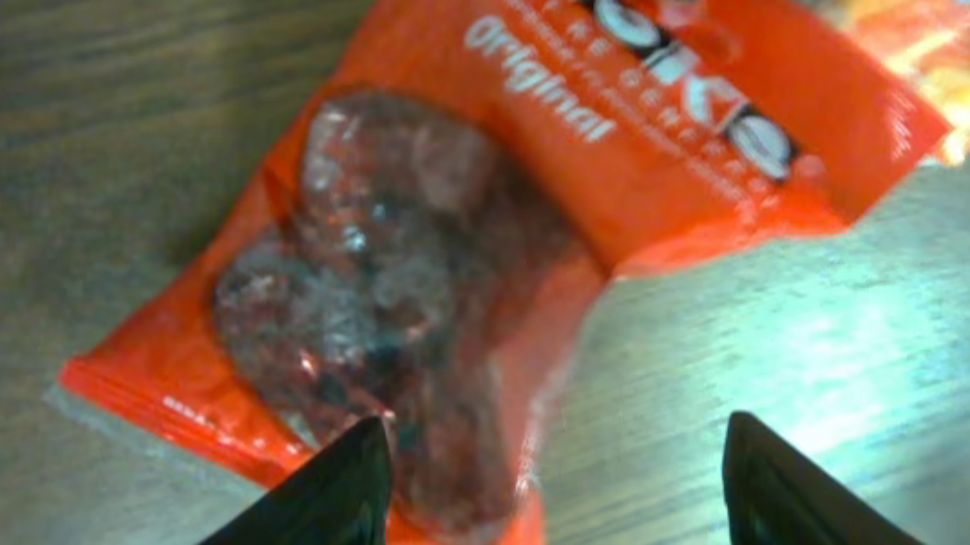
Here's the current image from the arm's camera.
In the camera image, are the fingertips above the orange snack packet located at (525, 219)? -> no
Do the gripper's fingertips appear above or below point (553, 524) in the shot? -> above
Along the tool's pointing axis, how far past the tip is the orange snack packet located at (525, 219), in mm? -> 29
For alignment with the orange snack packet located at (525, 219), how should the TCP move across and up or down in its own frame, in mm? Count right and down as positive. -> [-6, -27]
